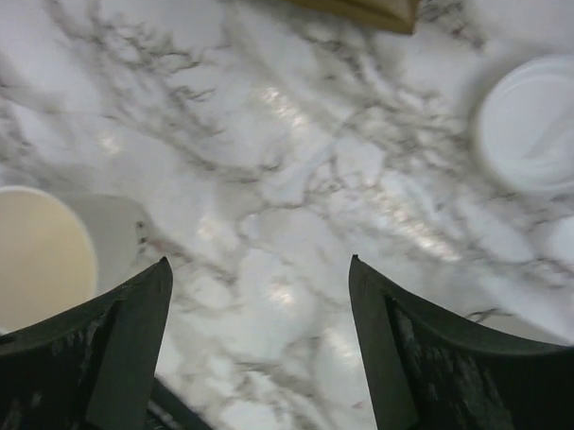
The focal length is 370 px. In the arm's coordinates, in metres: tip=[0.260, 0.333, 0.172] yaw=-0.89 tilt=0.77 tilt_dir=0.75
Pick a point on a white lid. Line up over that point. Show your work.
White lid: at (524, 123)
Going straight down, the gripper lands at: (279, 226)
Offset right in the picture ~ 0.176 m
Offset up in the picture ~ 0.075 m
Picture right, in the arm's axes = (cos(yaw), sin(yaw)) = (cos(-0.89), sin(-0.89)) = (0.629, -0.777)
Picture up, in the arm's axes = (-sin(yaw), cos(yaw)) = (0.777, 0.629)
Move = offset right * picture right + offset up * picture up = 0.176 * (0.629, -0.777) + 0.075 * (0.777, 0.629) = (0.169, -0.090) m
New position = tip + move = (0.260, 0.333) + (0.169, -0.090) = (0.429, 0.243) m
Distance to move = sqrt(0.169**2 + (-0.090)**2) = 0.191 m
Lined up before moving (within 0.02 m)? 0.191 >= 0.02, so no
